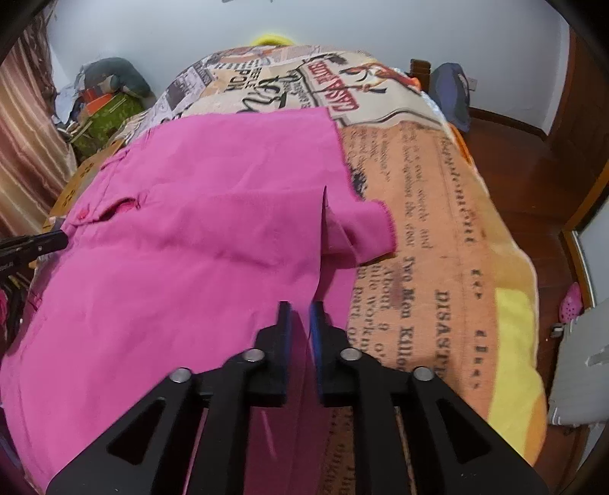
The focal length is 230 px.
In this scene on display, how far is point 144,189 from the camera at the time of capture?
0.539ft

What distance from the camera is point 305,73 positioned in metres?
0.352

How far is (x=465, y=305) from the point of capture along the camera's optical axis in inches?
4.58

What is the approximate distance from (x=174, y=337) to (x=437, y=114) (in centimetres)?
39.1

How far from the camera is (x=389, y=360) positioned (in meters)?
0.108

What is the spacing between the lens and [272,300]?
12.3cm

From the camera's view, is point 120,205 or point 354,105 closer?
point 120,205

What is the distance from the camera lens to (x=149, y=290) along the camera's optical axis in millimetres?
122

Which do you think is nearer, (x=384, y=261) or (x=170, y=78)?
(x=384, y=261)

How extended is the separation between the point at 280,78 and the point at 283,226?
0.431m

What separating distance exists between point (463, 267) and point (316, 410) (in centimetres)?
12.8

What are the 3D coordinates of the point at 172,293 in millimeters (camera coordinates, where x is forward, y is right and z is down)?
(123, -73, 24)

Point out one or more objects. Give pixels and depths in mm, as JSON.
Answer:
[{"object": "printed bedspread", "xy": [437, 236], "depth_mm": 149}]

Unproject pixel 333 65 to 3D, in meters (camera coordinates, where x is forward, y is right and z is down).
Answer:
(0.342, 0.070, -0.358)

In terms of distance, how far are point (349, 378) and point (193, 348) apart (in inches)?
3.21

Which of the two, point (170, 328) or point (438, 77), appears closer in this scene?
point (170, 328)

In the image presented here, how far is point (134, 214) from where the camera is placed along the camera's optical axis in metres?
0.147

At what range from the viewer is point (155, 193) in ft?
0.518
